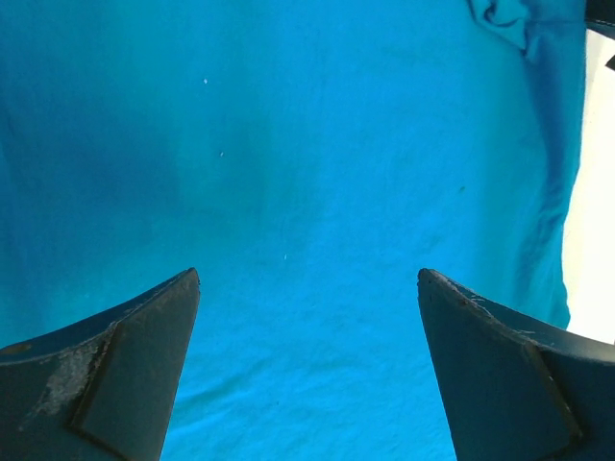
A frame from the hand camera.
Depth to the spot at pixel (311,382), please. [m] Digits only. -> 0.231
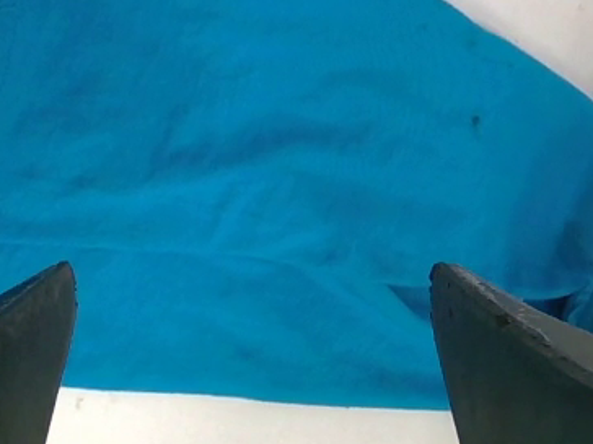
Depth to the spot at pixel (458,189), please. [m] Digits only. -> 0.336
